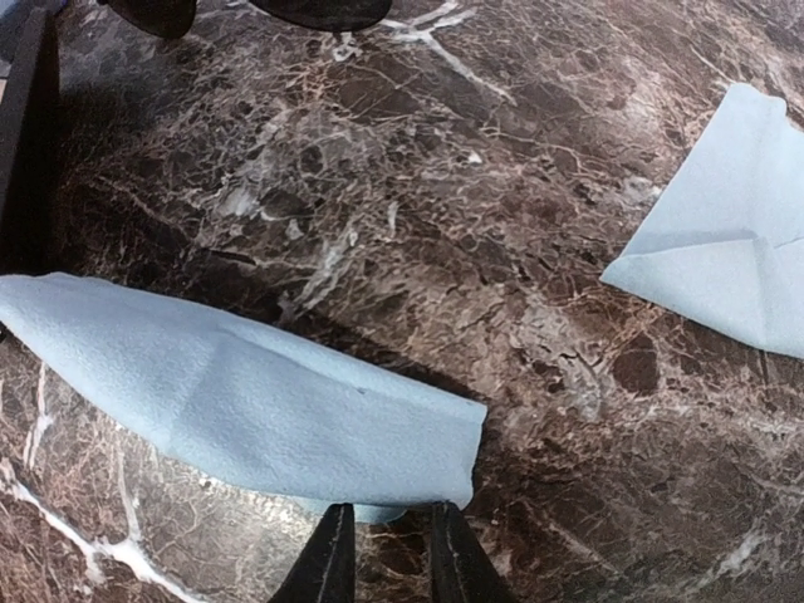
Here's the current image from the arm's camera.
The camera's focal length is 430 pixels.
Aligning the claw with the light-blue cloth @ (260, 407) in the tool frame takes 0.03 m to the left and 0.03 m up.
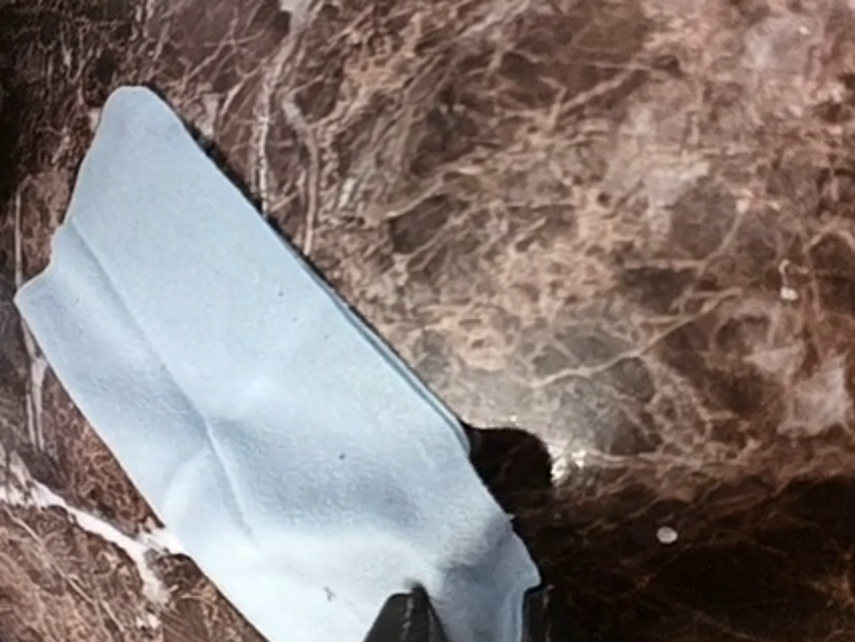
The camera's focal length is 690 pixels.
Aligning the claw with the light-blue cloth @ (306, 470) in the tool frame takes 0.03 m to the left and 0.01 m up.
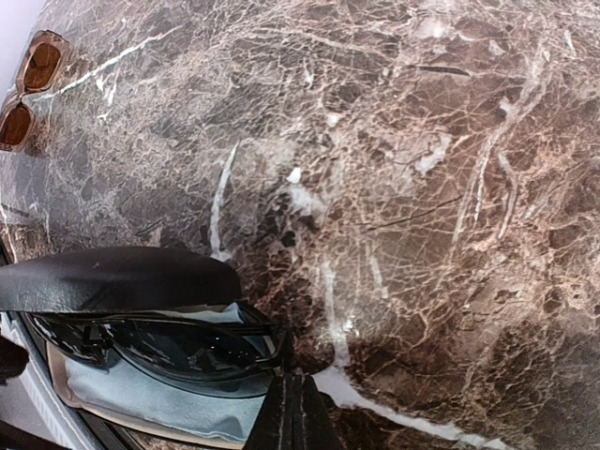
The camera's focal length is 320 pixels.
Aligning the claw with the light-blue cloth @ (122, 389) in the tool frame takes 0.09 m to the left and 0.04 m down.
